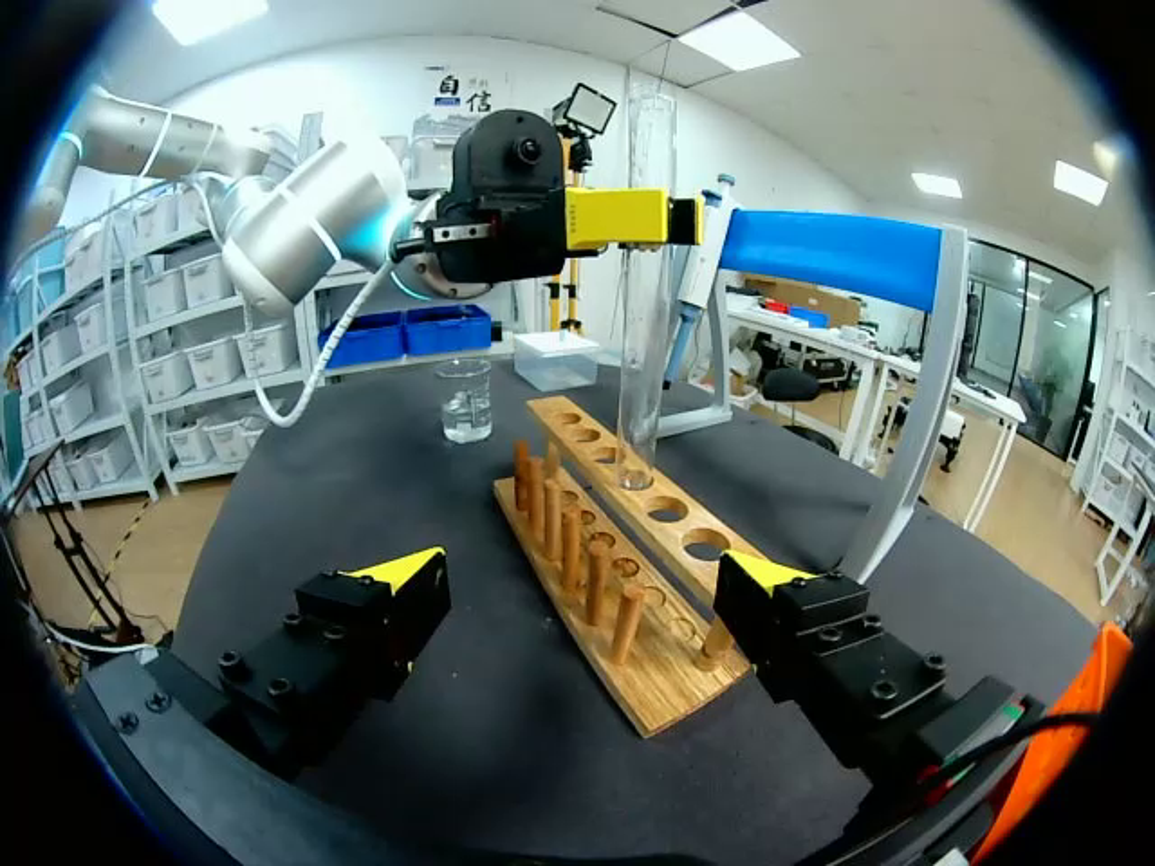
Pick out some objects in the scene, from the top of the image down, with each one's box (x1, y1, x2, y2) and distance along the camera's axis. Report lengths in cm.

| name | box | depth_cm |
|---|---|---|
| blue plastic bin | [404, 305, 491, 355] | 163.9 |
| blue plastic bin | [318, 312, 404, 370] | 150.5 |
| white storage bin | [514, 330, 599, 392] | 57.4 |
| glass beaker | [435, 359, 493, 444] | 40.1 |
| black stool | [762, 366, 837, 453] | 142.8 |

